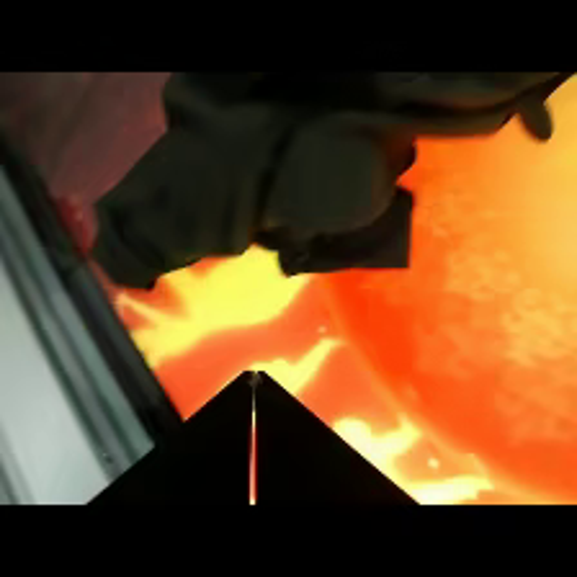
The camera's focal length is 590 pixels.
Query: How far does the camera sit from the spot at pixel column 119, row 436 (mm)?
Result: About 512 millimeters.
Query: How far does the camera sit from the spot at pixel column 63, row 397 (mm)?
Result: About 548 millimeters.
Query: How far does the camera sit from the spot at pixel column 160, row 385 (mm)?
Result: About 511 millimeters.
Query: How far does the camera sit from the spot at pixel column 99, row 379 (mm)?
Result: About 541 millimeters.
